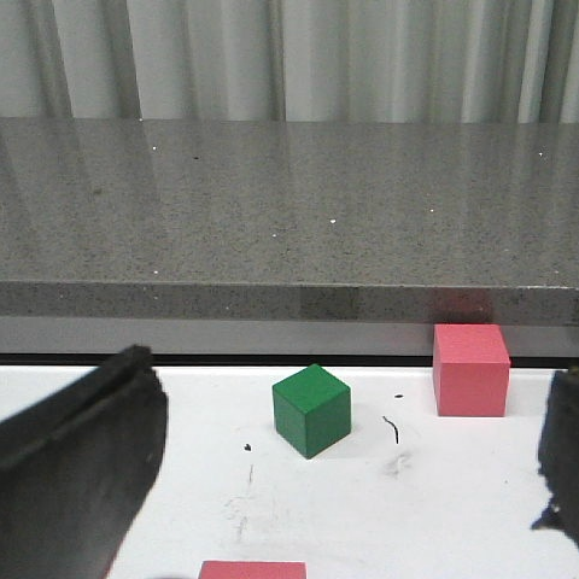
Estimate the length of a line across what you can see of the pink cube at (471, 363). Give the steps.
Real size ≈ 8.1 cm
Edge pixels: (471, 325), (471, 415)
Apparent size = 415 - 325 = 90 px
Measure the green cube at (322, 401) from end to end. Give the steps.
Real size ≈ 7.2 cm
Edge pixels: (278, 430), (347, 386)
Apparent size = √((347 - 278)² + (430 - 386)²) = 82 px
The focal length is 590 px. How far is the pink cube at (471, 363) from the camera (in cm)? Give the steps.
Depth = focal length · real size / apparent size = 590 · 8.1 / 90 = 53.1 cm
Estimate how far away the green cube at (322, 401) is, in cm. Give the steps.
Depth = focal length · real size / apparent size = 590 · 7.2 / 82 = 51.8 cm
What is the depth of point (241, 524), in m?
0.433
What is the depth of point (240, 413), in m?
0.538
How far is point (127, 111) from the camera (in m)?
1.178
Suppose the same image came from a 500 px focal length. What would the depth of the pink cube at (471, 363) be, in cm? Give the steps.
Depth = focal length · real size / apparent size = 500 · 8.1 / 90 = 45.0 cm
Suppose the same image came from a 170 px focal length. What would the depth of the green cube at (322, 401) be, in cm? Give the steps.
Depth = focal length · real size / apparent size = 170 · 7.2 / 82 = 14.9 cm
